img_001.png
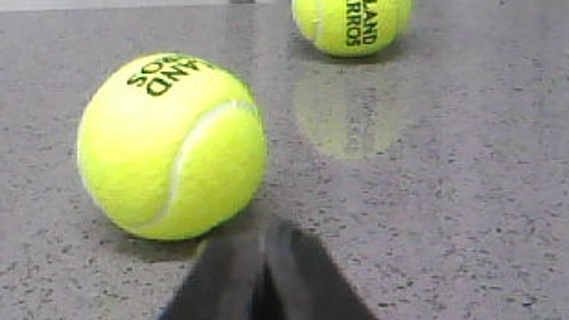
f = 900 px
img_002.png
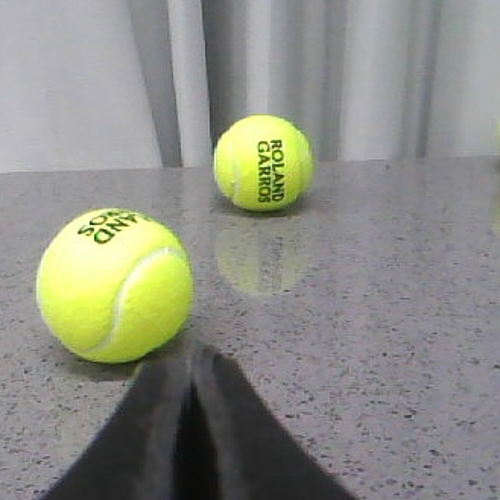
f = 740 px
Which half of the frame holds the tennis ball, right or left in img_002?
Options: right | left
left
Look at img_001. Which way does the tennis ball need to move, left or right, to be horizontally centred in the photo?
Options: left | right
right
